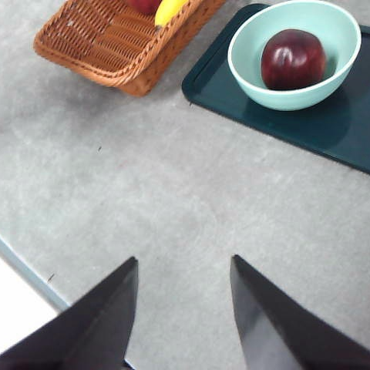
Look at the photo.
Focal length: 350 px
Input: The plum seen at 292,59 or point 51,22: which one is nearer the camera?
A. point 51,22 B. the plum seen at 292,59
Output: B
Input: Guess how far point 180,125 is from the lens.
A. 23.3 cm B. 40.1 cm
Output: B
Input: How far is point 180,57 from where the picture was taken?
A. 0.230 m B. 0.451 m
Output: B
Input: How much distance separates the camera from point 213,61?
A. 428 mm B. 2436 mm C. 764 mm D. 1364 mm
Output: A
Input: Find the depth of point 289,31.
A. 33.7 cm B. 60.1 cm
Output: A
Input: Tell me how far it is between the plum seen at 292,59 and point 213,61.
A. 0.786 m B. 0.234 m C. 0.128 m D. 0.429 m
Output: C
